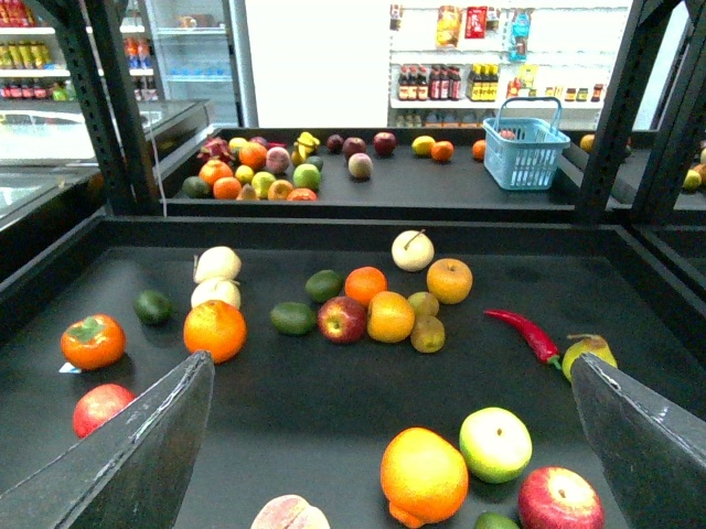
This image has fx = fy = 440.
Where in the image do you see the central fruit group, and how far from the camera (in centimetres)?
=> (381, 303), 72.9 centimeters
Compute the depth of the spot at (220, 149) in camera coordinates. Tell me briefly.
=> Its depth is about 148.9 centimeters.
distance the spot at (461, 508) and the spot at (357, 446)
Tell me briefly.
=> Roughly 14.5 centimeters.
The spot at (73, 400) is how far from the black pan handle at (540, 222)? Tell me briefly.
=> I don't see a black pan handle.
